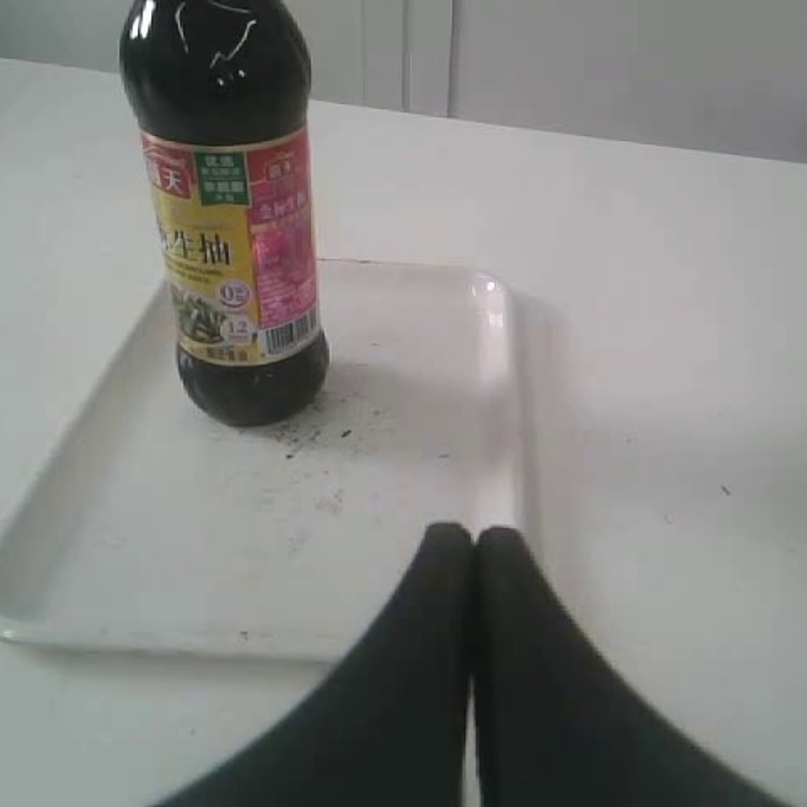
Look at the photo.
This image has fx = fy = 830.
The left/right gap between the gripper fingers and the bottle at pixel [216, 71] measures nine centimetres to the left.
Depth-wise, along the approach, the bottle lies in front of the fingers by twenty centimetres.
